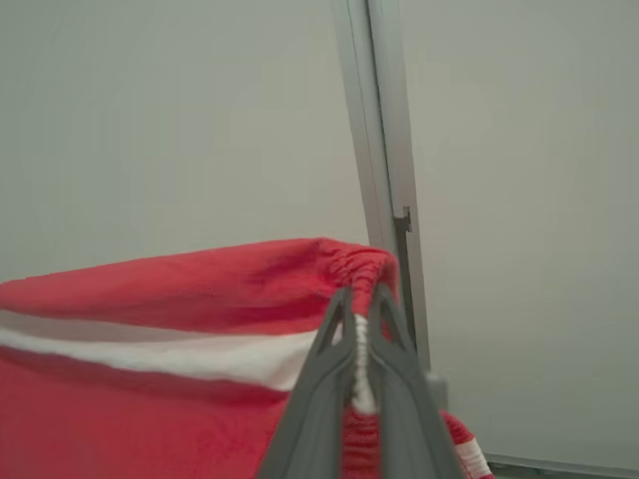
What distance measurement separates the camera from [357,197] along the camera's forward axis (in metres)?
0.495

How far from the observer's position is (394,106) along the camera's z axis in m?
0.450

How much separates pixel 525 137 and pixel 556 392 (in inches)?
13.65

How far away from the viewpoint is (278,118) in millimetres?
507

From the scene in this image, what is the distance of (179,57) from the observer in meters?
0.537

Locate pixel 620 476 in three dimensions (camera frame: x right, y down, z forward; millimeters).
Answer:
(434, 343, 449)

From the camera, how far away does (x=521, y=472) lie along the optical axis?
1.658 feet

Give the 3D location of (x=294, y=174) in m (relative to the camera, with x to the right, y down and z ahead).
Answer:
(-0.034, -0.092, 0.520)

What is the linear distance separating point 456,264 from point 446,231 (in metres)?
0.047

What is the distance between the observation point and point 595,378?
1.410 feet

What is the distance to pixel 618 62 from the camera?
34.3 cm

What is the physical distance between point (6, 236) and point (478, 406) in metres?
0.972

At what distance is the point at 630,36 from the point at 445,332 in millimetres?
396

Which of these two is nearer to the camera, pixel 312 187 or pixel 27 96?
pixel 312 187

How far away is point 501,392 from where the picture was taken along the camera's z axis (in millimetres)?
487

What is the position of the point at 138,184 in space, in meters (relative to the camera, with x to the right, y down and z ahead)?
(-0.298, -0.090, 0.631)

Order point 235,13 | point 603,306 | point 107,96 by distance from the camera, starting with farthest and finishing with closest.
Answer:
point 107,96 → point 235,13 → point 603,306

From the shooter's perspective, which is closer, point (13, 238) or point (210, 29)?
point (210, 29)

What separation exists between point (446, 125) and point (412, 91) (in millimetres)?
57

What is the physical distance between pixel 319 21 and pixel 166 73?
9.56 inches

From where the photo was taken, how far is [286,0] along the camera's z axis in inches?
18.09

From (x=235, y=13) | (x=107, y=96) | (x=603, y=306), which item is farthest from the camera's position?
(x=107, y=96)

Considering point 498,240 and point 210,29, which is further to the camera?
point 210,29
